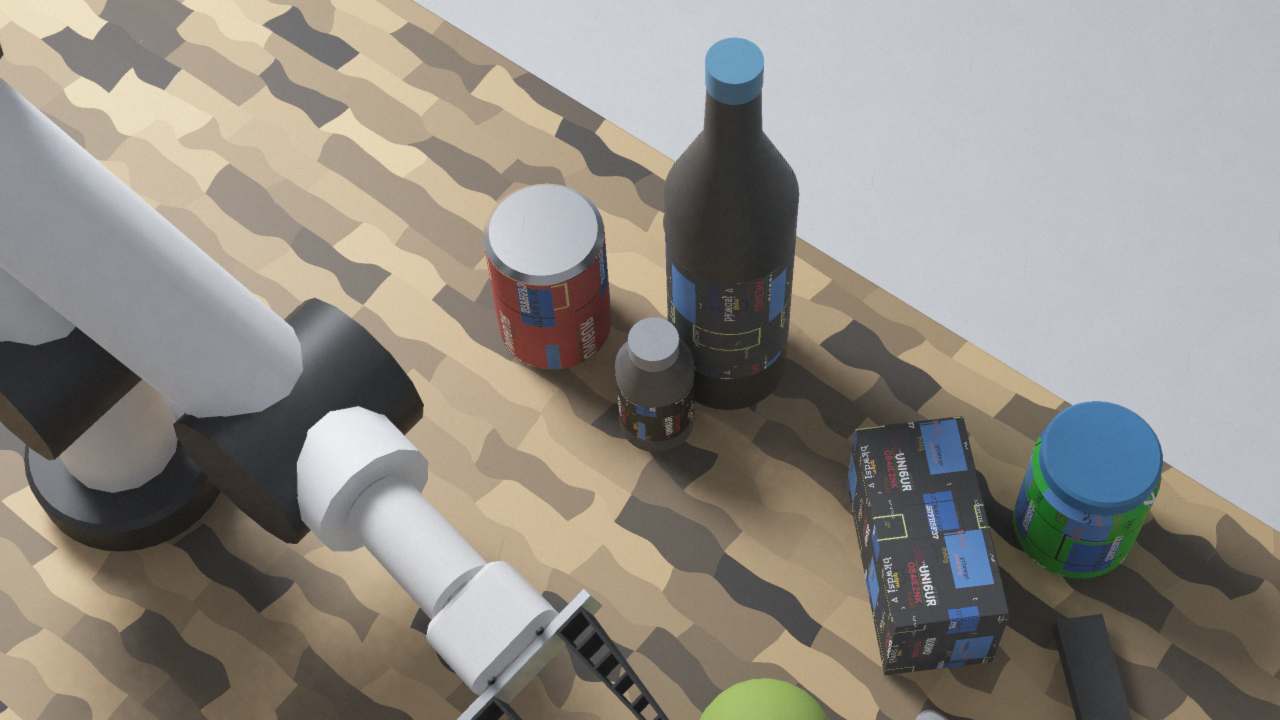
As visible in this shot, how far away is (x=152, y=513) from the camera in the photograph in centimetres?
111.4

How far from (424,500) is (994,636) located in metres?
0.34

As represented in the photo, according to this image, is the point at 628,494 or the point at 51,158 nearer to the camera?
the point at 51,158

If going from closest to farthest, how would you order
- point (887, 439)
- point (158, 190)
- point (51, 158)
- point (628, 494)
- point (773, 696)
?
point (51, 158), point (773, 696), point (887, 439), point (628, 494), point (158, 190)

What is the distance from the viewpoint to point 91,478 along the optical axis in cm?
110.9

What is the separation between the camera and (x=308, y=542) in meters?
1.14

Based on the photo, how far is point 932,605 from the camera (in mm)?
1027

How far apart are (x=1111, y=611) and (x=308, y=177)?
60.7 centimetres

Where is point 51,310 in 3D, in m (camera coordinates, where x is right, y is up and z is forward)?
(-0.311, 0.026, 0.976)

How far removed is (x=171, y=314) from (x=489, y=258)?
0.765 ft

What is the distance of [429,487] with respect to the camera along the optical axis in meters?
1.16

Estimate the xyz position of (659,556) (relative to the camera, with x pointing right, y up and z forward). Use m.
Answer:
(0.012, -0.120, 1.128)

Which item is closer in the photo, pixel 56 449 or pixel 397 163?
pixel 56 449

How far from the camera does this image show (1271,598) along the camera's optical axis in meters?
1.10

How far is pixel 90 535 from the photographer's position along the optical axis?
1119mm

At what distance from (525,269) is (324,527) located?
21.9cm

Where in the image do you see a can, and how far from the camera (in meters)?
[549, 275], 1.102 meters

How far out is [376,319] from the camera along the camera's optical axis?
121.9 centimetres
